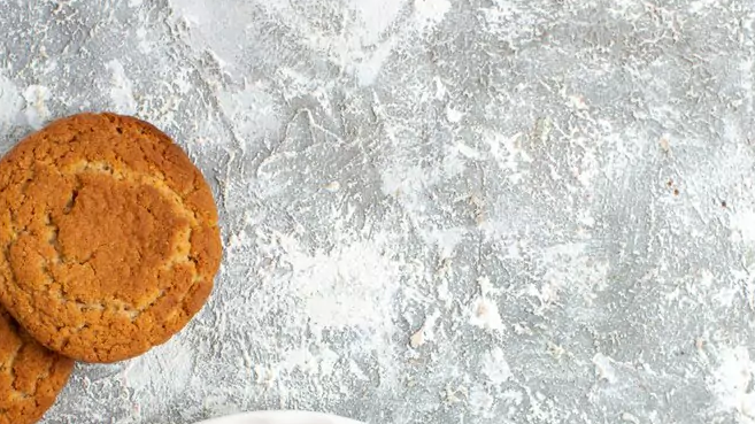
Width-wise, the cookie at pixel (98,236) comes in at 0.064 m.
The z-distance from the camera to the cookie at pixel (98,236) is 0.442 m.
